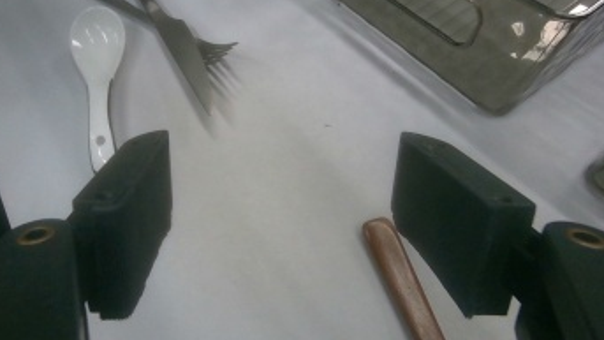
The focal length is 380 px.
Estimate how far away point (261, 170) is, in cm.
22.4
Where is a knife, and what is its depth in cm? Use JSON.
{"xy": [169, 29], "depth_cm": 28.5}
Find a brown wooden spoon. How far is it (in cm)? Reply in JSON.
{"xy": [402, 280], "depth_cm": 17.8}
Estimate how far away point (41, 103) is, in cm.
27.7
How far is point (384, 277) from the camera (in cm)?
18.2
